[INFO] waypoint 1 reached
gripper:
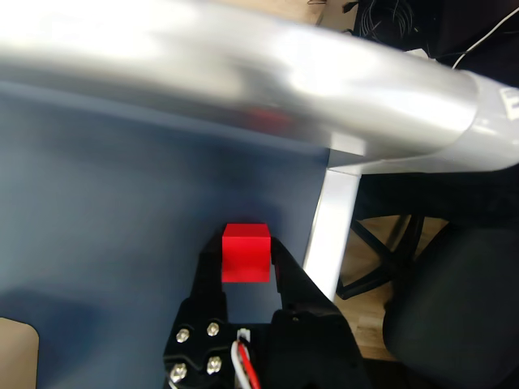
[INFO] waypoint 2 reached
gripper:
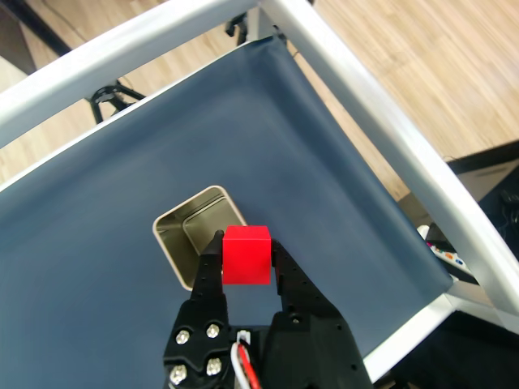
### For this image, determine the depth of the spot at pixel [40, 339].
approx. 23.9 cm

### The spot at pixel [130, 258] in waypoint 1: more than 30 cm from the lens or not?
nope

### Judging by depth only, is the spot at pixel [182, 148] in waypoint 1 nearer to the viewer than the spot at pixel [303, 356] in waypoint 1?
nope

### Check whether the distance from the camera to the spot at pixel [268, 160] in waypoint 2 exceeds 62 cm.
nope

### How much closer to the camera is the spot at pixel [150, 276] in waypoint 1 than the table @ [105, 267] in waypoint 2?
9.3 cm

